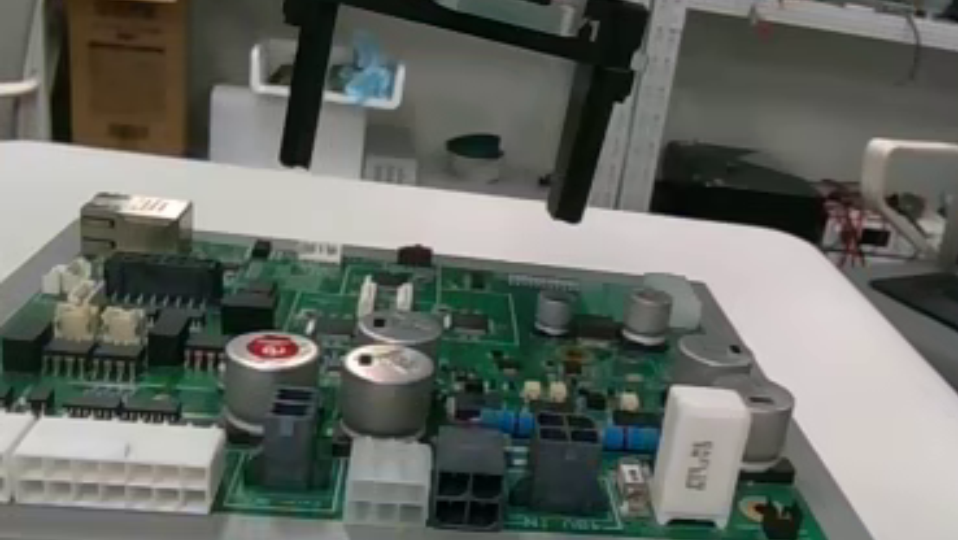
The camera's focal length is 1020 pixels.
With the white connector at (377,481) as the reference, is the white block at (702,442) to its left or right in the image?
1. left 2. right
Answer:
2
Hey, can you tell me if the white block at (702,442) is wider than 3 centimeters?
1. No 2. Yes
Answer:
1
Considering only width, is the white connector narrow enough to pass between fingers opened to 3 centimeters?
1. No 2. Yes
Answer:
2
